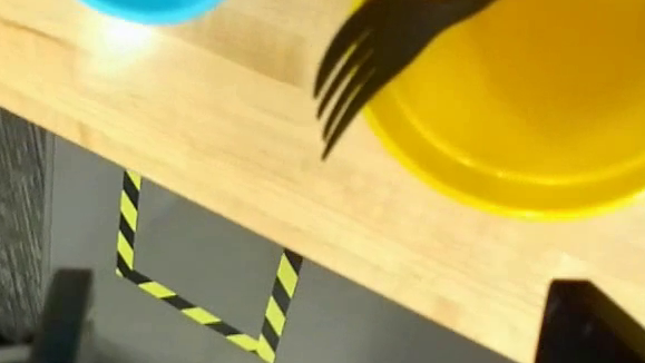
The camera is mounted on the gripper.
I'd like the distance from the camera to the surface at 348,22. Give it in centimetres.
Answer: 22 cm.
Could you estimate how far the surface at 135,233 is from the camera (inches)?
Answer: 81 in.
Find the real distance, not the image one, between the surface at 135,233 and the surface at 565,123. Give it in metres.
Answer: 1.89 m.
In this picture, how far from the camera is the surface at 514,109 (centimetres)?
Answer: 26 cm.
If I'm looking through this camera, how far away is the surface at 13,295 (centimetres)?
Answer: 250 cm.
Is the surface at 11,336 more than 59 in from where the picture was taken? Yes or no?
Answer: Yes.
